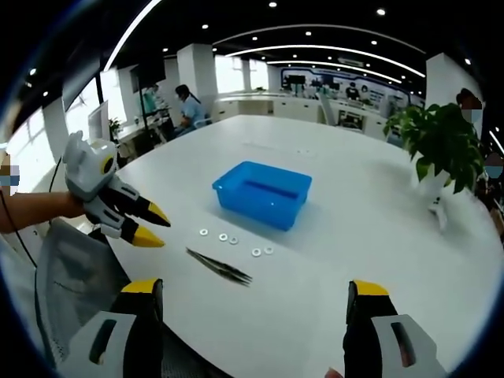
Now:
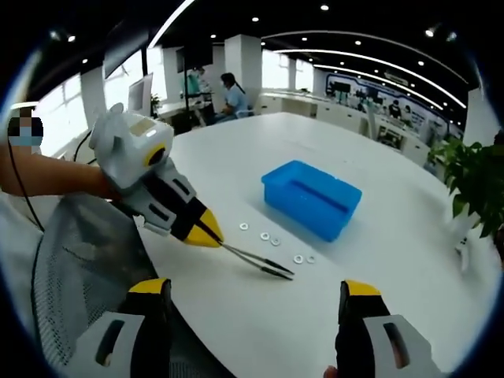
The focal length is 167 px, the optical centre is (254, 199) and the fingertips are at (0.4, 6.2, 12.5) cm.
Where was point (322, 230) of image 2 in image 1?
[277, 221]
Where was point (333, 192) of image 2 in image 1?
[284, 183]
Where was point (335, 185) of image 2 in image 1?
[285, 176]
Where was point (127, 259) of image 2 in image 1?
[112, 288]
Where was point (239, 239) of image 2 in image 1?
[200, 244]
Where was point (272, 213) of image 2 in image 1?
[228, 215]
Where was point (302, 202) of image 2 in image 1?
[255, 199]
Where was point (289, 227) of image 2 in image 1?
[245, 225]
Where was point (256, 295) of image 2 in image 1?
[222, 293]
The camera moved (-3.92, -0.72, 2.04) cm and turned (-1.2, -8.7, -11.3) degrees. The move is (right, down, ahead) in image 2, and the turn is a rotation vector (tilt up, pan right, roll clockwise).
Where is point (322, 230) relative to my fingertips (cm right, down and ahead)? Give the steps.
In image 1: (277, 221)
Lens distortion: too large to triangulate
Depth by eye ≈ 25.3 cm
Right of the camera ≈ 11.1 cm
Down from the camera ≈ 5.0 cm
From the fingertips = (right, down, depth) − fingertips = (11.1, 5.0, 25.3) − (0.4, 6.2, 12.5) = (10.7, -1.2, 12.8) cm
Is that point where the fingertips would close? no
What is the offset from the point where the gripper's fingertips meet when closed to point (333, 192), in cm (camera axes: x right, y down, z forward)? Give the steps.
In image 1: (284, 183)
Lens distortion: too large to triangulate
Depth by eye ≈ 32.0 cm
Right of the camera ≈ 16.6 cm
Down from the camera ≈ -1.5 cm
From the fingertips = (right, down, depth) − fingertips = (16.6, -1.5, 32.0) − (0.4, 6.2, 12.5) = (16.2, -7.7, 19.5) cm
Is that point where the fingertips would close? no
